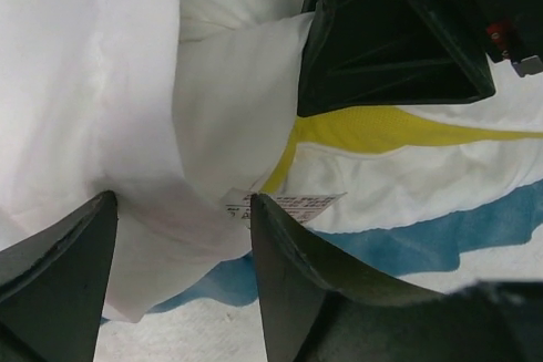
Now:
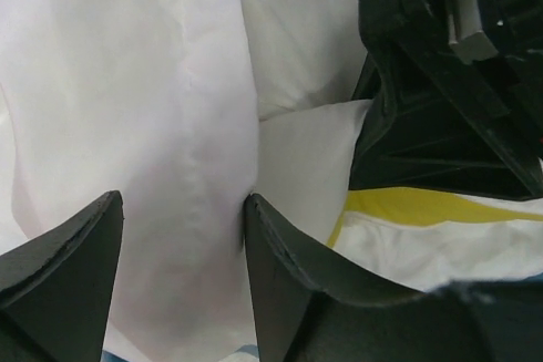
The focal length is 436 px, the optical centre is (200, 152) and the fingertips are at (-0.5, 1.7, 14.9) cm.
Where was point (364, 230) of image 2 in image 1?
[321, 164]
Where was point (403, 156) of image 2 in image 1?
[351, 67]
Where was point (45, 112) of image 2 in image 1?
out of view
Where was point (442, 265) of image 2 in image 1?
[401, 195]
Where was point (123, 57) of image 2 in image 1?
out of view
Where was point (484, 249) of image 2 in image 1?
[442, 177]
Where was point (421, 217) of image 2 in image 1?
[379, 143]
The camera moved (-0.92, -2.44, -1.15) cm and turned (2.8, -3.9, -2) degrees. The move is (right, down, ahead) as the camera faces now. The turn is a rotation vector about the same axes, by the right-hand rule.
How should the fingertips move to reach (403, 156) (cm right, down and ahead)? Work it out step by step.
In image 1: (351, 67)
Lens distortion: small
Corrected for the turn = (351, 67) rotated by (-2.8, 3.9, 2) degrees = (386, 93)
Parallax in y = 93 - 156 = -63 px
Pixels from centre = 93 - 152 = -59 px
Depth = (focal length × move down - pixels from centre × move ahead) / parallax = (436 × (-2.44) - (-59) × (-1.15)) / (-63) = (-1063.84 - 67.85) / (-63) = -1131.69 / (-63) = 18.0 cm
Right of the camera = (x - centre x) × depth / focal length = (403 - 200) × 18.0 / 436 = 8.4 cm
Down from the camera = (y - centre y) × depth / focal length = (156 - 152) × 18.0 / 436 = 0.2 cm
From the fingertips = (right, down, depth) - fingertips = (8.4, 0.2, 18.0) - (-0.5, 1.7, 14.9) = (8.9, -1.5, 3.1) cm
Between the fingers? no
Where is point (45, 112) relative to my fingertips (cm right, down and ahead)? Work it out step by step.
In image 1: out of view, so can't triangulate
Depth ≈ 17.3 cm
Right of the camera = (x - centre x) × depth / focal length = (45 - 200) × 17.3 / 436 = -6.2 cm
Down from the camera = (y - centre y) × depth / focal length = (112 - 152) × 17.3 / 436 = -1.6 cm
From the fingertips = (right, down, depth) - fingertips = (-6.2, -1.6, 17.3) - (-0.5, 1.7, 14.9) = (-5.7, -3.3, 2.4) cm
Between the fingers? no
